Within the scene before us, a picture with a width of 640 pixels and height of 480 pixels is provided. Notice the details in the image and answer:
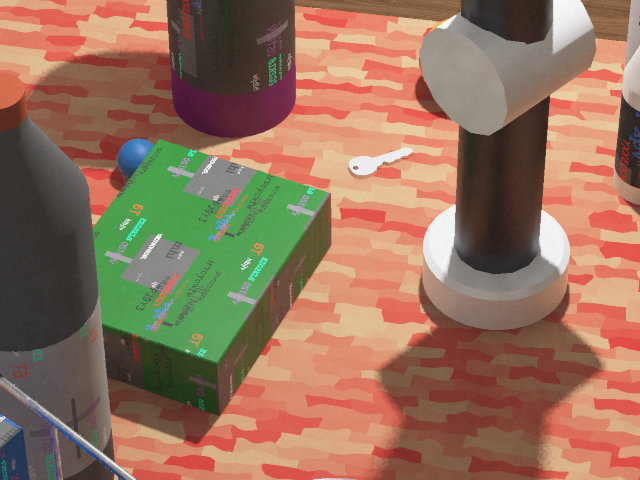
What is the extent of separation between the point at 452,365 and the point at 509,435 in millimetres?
68

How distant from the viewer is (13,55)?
6.146 feet

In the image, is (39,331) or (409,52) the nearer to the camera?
(39,331)

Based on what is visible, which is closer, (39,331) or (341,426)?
(39,331)

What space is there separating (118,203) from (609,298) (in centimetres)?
32.7

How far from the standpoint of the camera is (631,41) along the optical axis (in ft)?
5.808

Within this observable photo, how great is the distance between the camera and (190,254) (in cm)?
165.7

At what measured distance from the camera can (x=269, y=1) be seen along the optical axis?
1735mm

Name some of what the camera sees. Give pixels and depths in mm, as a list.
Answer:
- key (372,164): 1784 mm

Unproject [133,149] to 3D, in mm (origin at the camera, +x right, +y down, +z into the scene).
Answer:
(-127, -61, 1759)

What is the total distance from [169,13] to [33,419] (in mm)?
380

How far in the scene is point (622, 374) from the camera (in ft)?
5.407

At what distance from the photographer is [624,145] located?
68.25 inches

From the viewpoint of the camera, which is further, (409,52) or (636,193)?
(409,52)

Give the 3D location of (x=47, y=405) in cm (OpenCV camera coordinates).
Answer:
(-15.6, 9.5, 148.9)

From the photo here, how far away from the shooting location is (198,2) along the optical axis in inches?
68.08

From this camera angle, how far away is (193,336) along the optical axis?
1606 millimetres

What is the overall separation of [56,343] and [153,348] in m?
0.156
